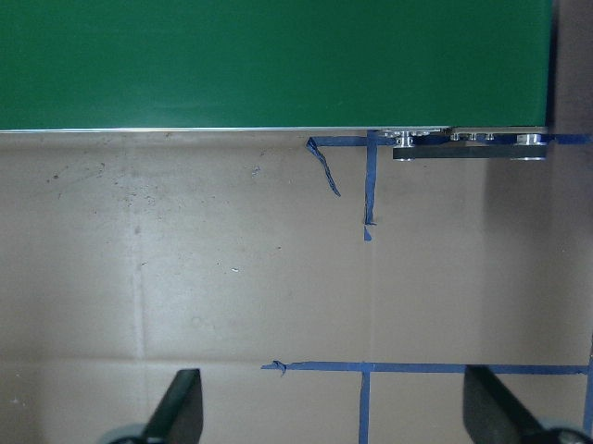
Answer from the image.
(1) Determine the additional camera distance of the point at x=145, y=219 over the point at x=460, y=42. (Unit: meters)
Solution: 0.10 m
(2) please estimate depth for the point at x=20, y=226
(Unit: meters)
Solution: 0.46 m
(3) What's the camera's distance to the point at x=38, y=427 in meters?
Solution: 0.49 m
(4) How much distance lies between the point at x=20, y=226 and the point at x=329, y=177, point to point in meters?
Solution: 0.33 m
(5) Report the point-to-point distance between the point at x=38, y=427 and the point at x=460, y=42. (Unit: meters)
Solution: 0.59 m
